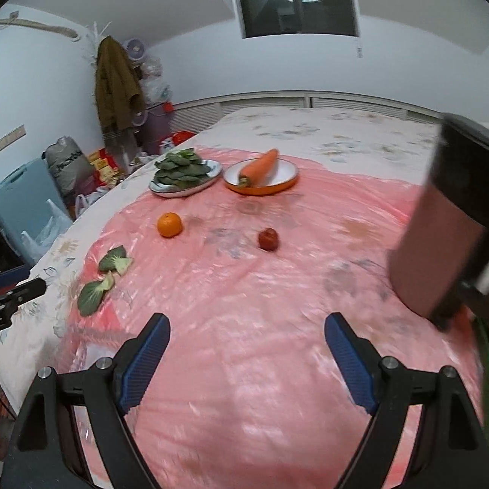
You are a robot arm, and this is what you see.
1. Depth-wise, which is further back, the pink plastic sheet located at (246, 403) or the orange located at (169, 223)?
Farther: the orange
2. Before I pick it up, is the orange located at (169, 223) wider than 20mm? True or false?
True
